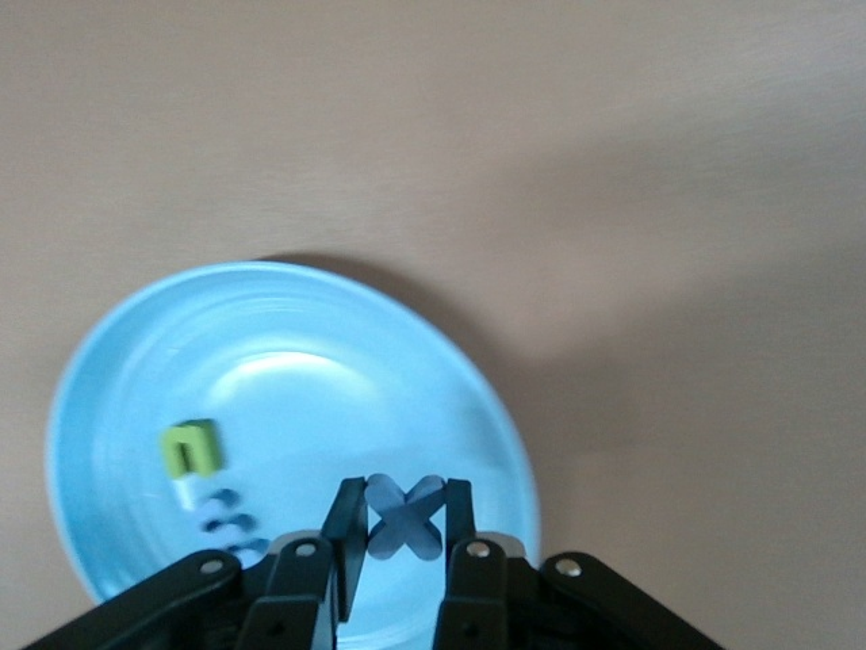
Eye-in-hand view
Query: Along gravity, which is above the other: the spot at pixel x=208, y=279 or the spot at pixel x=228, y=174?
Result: The spot at pixel x=208, y=279
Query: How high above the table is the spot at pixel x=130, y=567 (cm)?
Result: 1.5 centimeters
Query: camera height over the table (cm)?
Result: 19.8 centimeters
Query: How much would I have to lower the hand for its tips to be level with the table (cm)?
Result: 5.4 centimeters
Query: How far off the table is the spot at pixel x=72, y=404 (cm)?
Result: 2.3 centimeters
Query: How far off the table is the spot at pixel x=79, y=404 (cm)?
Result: 2.1 centimeters
